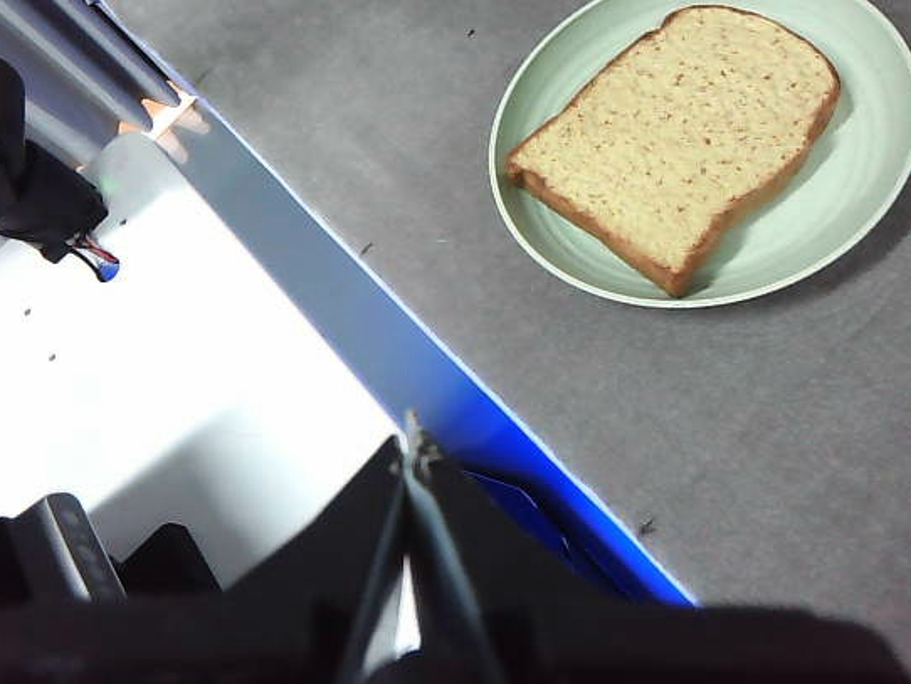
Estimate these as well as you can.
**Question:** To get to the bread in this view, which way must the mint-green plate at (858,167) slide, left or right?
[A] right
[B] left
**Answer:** [B]

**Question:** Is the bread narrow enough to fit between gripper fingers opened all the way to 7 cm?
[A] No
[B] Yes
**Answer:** [A]

